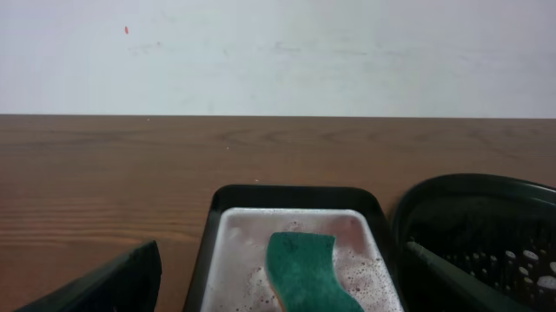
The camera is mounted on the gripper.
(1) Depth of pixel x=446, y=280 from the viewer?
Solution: 6.9 cm
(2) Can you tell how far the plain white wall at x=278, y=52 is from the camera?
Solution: 53.8 cm
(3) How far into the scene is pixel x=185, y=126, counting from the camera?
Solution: 54.5 cm
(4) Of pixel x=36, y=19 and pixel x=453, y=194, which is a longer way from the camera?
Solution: Pixel x=36, y=19
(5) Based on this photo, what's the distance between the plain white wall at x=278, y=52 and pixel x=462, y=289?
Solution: 52.9 cm
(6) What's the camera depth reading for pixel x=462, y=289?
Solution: 6.4 cm
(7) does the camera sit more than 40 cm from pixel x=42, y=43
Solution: Yes
